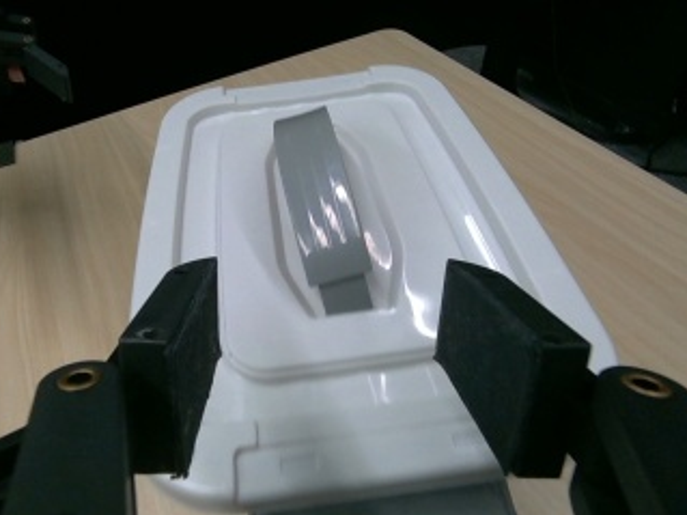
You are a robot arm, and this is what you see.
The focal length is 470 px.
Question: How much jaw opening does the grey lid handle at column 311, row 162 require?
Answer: 2.5 centimeters

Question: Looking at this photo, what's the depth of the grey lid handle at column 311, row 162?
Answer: 20.2 centimeters

